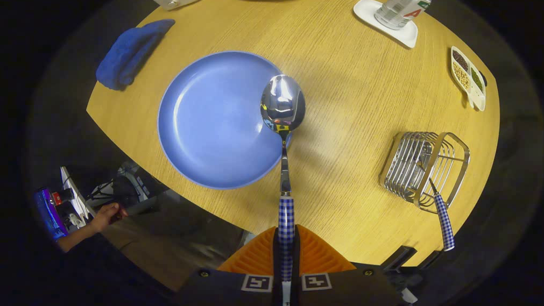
depth reading for the round blue plate at (x=208, y=120) - 0.244 m
the wooden table at (x=348, y=93) z-depth - 0.222 m
depth reading for the spot at pixel (x=202, y=103) - 0.240 m
sensor-to-spot at pixel (x=375, y=196) distance - 0.232 m
the spot at pixel (x=380, y=167) observed depth - 0.227 m
